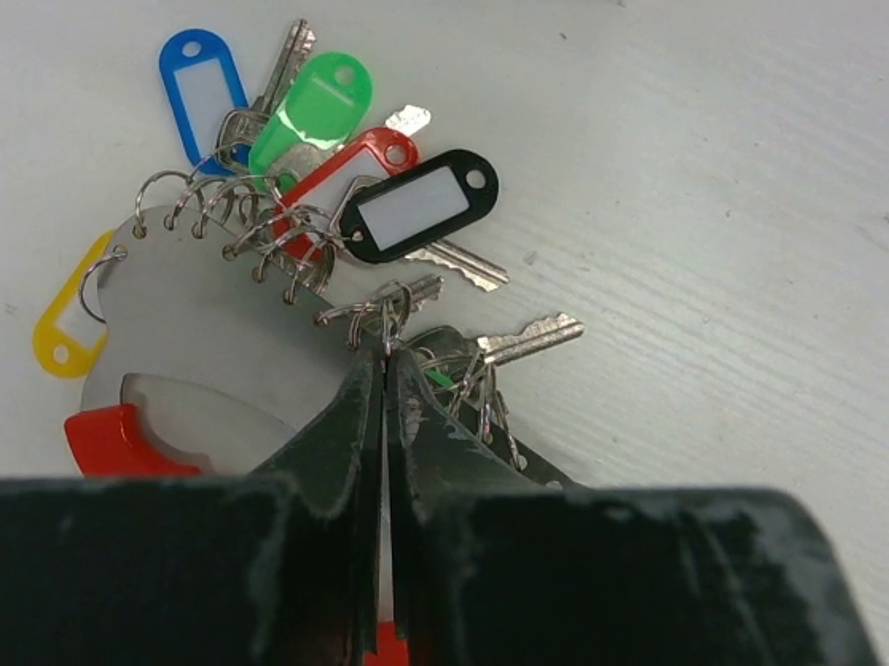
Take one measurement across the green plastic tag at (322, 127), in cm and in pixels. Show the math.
True span ≈ 2.2 cm
Edges: (282, 102), (345, 142)
Span in the image = √((345 − 282)² + (142 − 102)²) = 75 px
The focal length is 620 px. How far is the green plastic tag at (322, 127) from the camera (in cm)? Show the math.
Depth = focal length × true span / span in the image = 620 × 2.2 / 75 = 18.2 cm
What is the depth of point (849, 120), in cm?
18.1
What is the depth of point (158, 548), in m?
0.031
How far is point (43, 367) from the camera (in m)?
0.182
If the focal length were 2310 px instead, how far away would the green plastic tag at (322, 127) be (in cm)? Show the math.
Depth = focal length × true span / span in the image = 2310 × 2.2 / 75 = 67.8 cm
